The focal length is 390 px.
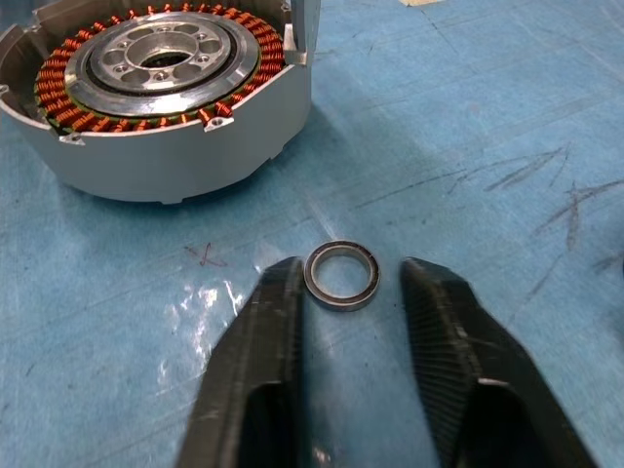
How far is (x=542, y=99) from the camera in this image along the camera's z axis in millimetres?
151

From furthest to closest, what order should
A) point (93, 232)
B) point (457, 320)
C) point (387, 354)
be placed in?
point (93, 232), point (387, 354), point (457, 320)

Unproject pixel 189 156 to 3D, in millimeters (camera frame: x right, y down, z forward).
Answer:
(-31, -21, 99)

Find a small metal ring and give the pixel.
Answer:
[341, 276]

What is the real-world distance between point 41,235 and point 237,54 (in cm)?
8.1

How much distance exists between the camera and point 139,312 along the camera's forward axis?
0.326 ft

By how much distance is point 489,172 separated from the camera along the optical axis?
12.7cm

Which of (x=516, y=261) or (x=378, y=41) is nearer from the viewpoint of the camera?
(x=516, y=261)

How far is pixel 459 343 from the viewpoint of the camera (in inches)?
2.59

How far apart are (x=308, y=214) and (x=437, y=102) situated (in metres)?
0.075

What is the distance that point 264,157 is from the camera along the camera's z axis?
0.116 m

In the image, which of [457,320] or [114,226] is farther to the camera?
[114,226]

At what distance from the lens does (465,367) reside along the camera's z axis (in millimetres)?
62

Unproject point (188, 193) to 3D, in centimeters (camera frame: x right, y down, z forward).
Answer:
(-3.4, -1.2, 10.9)

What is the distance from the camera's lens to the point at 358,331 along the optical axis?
0.096m

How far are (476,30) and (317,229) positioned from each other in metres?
0.144

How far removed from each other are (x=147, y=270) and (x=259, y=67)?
0.069 metres

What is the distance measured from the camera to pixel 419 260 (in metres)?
0.101
